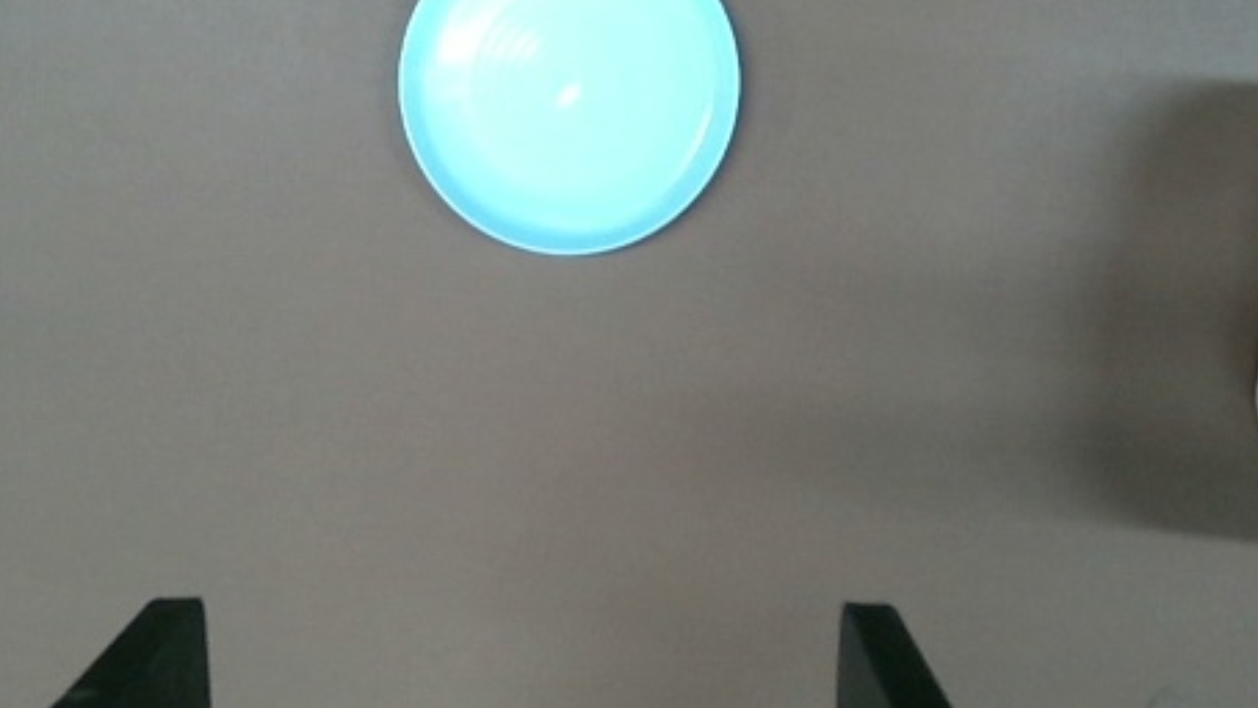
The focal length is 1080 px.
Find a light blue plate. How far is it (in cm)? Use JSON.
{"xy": [570, 67], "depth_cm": 59.5}
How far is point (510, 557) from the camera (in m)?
0.633
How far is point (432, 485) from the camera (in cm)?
63.0
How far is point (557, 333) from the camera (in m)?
0.616
